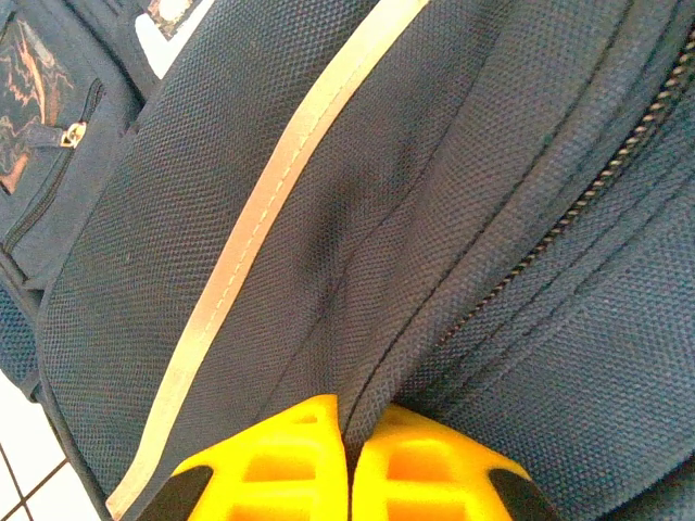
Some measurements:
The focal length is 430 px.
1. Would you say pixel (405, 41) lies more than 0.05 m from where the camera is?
yes
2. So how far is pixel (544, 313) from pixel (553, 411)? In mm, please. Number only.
18
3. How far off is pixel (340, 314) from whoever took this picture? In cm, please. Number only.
10.2
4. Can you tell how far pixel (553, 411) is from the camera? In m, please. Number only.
0.075
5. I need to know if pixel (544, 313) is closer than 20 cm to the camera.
yes
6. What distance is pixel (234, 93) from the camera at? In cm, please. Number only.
11.5
